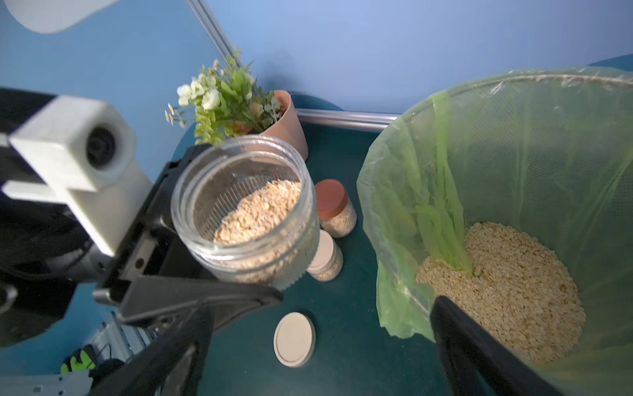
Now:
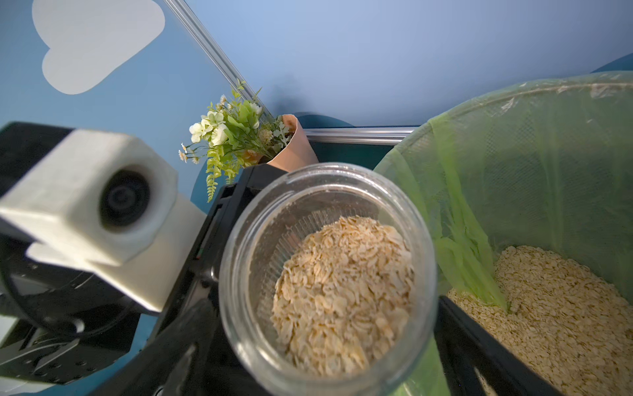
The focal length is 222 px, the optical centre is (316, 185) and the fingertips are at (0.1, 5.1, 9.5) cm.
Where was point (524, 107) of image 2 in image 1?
[509, 92]
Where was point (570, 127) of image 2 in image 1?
[541, 112]
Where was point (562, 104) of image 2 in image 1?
[539, 91]
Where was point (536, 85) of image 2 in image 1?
[521, 73]
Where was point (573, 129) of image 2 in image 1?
[543, 114]
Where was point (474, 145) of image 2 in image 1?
[464, 122]
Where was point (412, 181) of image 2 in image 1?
[412, 148]
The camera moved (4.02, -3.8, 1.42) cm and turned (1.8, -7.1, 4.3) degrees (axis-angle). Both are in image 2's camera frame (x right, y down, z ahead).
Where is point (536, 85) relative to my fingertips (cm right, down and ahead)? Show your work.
Match in image 1: (521, 73)
Lens distortion: small
Corrected for the turn = (521, 73) rotated by (-1.8, 7.1, -4.3) degrees = (564, 50)
Disparity in y = 50 - 85 = -35 px
Pixels from centre = 50 - 185 = -135 px
Depth = (focal length * move down - pixels from centre * move ahead) / disparity = (222 * (-3.8) - (-135) * 1.42) / (-35) = (-843.6 - (-191.7)) / (-35) = -651.9 / (-35) = 18.6 cm
Right of the camera ~ 18.5 cm
Down from the camera ~ -7.8 cm
Offset = (right, down, depth) - fingertips = (18.5, -7.8, 18.6) - (0.1, 5.1, 9.5) = (18.4, -12.9, 9.1) cm
Between the fingers? no
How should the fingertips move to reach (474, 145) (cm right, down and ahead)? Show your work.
Match in image 1: (464, 122)
Lens distortion: small, but non-square pixels can throw off triangulation
Estimated depth ~ 23.7 cm
Right of the camera ~ 16.8 cm
Down from the camera ~ -4.0 cm
Offset = (right, down, depth) - fingertips = (16.8, -4.0, 23.7) - (0.1, 5.1, 9.5) = (16.7, -9.1, 14.2) cm
Between the fingers? no
